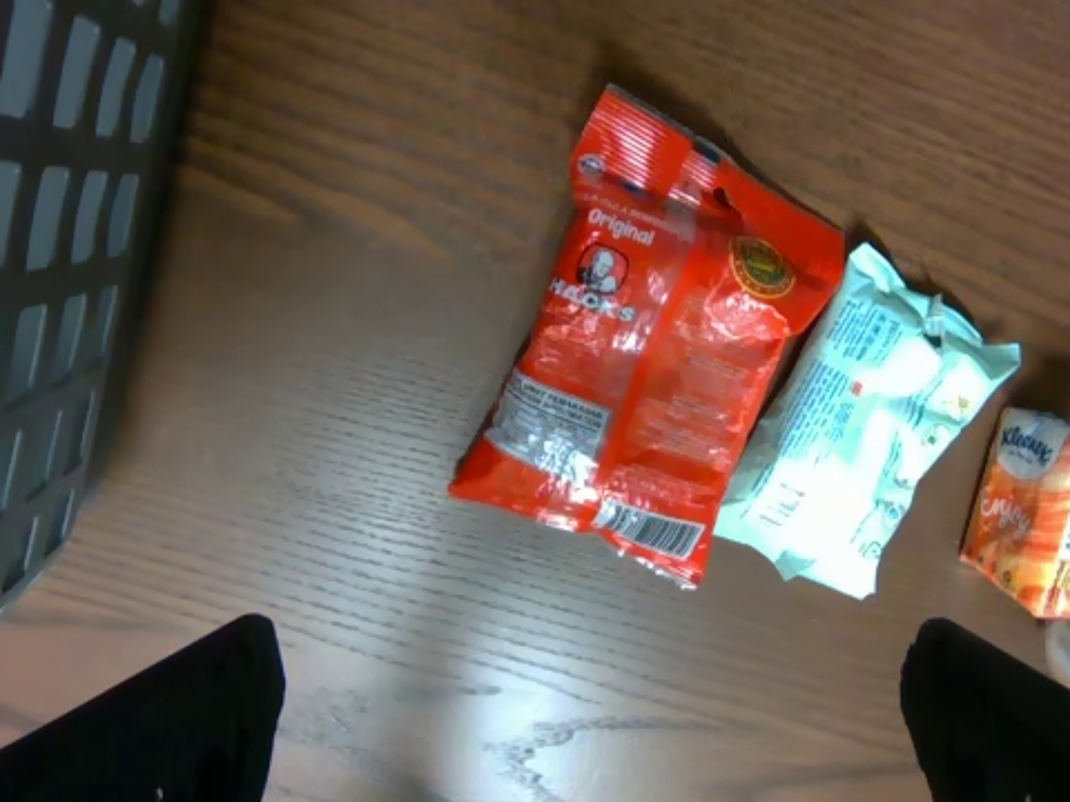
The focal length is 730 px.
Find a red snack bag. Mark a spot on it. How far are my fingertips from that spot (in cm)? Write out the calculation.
Where the fingertips would meet: at (579, 657), depth ≈ 9.5 cm
Red snack bag: at (647, 335), depth ≈ 26.5 cm
Ahead = object depth - fingertip depth = 26.5 - 9.5 = 17.0 cm
Right of the fingertips ≈ 2.3 cm
Down from the fingertips ≈ -5.8 cm
Total distance = √(ahead² + right² + down²) = √(17.0² + 2.3² + (-5.8)²) = 18.1 cm
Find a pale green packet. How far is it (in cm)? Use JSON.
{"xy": [863, 424], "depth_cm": 28.6}
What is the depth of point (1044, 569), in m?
0.281
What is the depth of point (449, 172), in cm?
27.8
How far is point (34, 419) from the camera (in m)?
0.208
